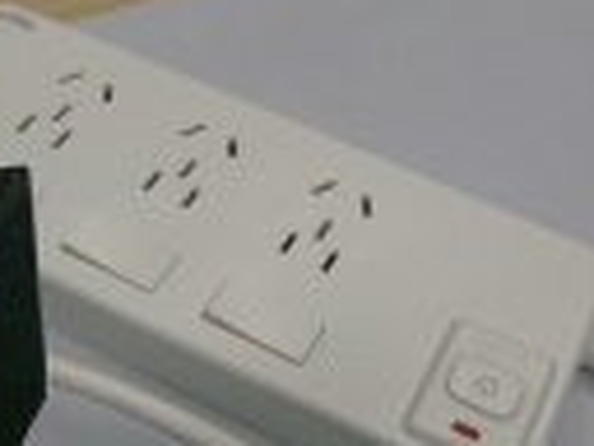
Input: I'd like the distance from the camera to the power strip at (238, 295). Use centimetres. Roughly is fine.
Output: 27 centimetres
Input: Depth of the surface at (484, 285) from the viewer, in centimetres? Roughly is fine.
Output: 27 centimetres
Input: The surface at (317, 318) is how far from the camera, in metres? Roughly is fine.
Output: 0.26 metres
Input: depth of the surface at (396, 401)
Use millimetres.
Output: 248 millimetres
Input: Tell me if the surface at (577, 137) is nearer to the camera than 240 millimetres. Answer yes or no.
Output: no
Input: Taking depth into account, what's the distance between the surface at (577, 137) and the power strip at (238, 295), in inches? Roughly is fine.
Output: 6 inches
